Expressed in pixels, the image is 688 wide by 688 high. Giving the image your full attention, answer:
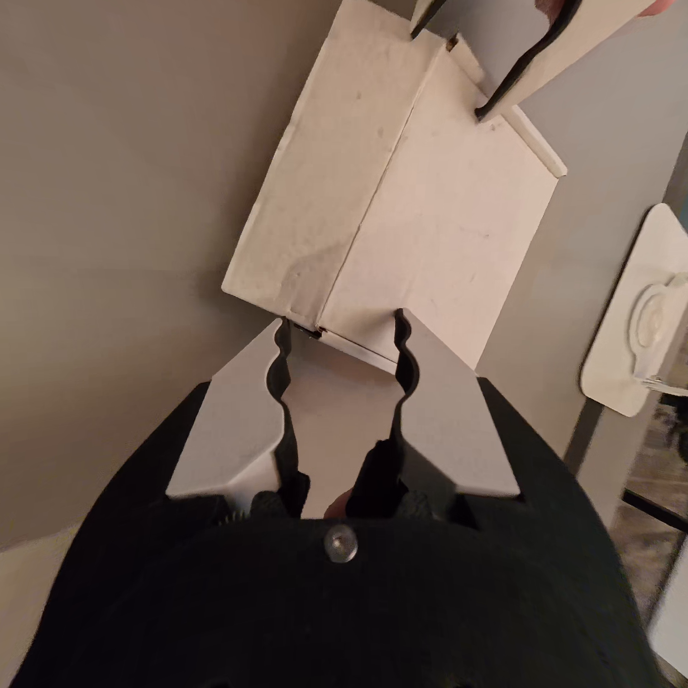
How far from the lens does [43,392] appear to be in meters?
0.14

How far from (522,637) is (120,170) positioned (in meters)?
0.20

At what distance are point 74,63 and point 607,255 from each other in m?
0.43

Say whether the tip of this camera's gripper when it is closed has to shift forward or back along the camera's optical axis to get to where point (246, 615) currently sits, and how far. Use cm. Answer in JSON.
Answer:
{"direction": "back", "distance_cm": 11.1}

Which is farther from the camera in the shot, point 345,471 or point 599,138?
point 599,138

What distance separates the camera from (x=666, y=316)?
35.2 cm

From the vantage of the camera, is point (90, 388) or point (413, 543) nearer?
point (413, 543)

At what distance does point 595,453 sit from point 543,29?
1.435 ft

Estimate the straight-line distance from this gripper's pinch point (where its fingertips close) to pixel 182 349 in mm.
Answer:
91

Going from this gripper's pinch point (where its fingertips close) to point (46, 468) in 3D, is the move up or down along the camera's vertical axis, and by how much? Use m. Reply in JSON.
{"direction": "down", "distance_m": 0.077}

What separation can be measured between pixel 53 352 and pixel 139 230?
71 millimetres

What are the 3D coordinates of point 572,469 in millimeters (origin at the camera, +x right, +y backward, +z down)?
(276, -349, 152)

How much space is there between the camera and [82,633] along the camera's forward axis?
4.3 cm

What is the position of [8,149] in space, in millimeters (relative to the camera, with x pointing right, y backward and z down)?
(-140, -120, -81)

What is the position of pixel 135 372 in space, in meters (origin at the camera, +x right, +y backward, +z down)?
(-0.110, -0.152, 0.015)

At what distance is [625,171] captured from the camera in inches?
11.25

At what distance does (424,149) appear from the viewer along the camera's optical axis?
13.9 centimetres

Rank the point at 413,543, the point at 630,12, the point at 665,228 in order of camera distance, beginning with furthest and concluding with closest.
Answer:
the point at 665,228 → the point at 630,12 → the point at 413,543

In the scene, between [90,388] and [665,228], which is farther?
[665,228]

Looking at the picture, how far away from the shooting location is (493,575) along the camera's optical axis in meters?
0.05

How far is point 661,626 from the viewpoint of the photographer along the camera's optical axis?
9.516 feet

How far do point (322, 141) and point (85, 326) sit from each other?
143 mm

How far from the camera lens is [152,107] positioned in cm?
13.6

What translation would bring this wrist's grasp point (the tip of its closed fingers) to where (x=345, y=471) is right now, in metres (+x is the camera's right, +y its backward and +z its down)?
(0.001, -0.065, 0.111)

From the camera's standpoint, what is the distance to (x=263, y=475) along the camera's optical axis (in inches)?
2.65

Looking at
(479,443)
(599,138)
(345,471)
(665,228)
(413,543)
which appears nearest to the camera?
(413,543)

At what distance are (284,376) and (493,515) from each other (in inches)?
2.97
